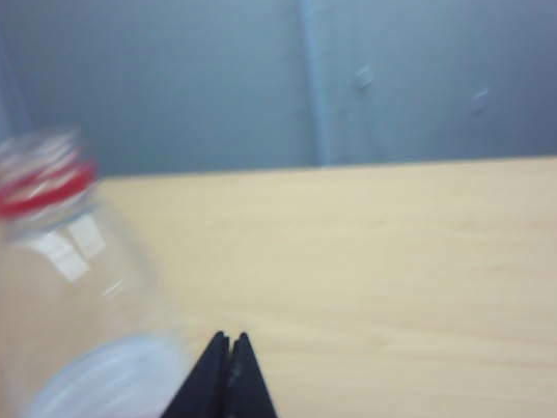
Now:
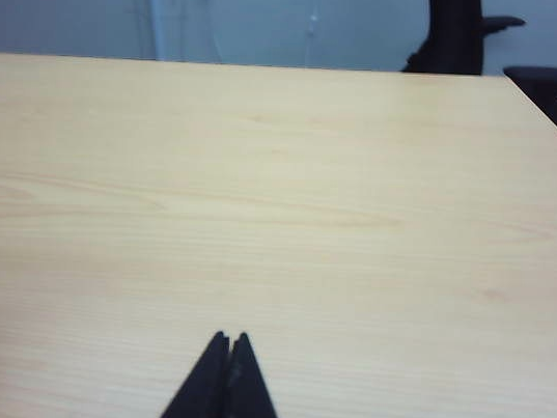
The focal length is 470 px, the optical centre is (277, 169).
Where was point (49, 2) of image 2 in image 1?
[224, 112]
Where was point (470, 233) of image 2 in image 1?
out of view
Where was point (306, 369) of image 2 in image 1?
out of view
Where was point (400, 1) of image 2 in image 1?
out of view
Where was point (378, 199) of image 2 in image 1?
out of view
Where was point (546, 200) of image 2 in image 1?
out of view
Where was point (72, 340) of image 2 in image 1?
out of view
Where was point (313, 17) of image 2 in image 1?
[478, 94]
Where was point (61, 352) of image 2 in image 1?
out of view
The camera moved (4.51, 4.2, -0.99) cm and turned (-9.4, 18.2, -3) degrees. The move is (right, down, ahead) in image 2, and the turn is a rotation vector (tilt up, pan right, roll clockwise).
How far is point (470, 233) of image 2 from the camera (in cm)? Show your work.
Same point in image 1: out of view, so can't triangulate
Estimated depth ≈ 36.5 cm
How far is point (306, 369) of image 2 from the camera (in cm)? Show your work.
Same point in image 1: out of view, so can't triangulate
Estimated depth ≈ 25.9 cm
